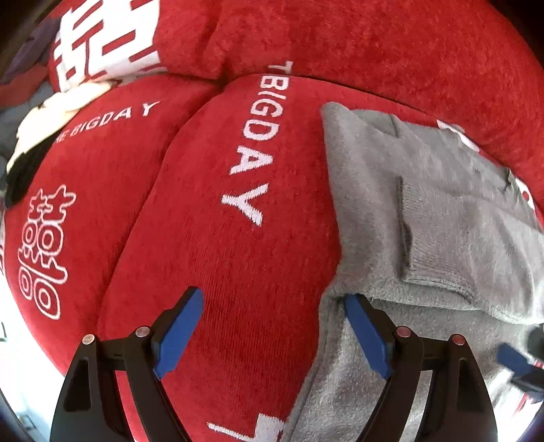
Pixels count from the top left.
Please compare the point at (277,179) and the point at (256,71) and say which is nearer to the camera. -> the point at (277,179)
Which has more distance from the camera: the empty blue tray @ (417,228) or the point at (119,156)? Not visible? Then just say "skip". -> skip
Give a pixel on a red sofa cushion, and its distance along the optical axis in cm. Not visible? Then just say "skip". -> (210,238), 14.9 cm
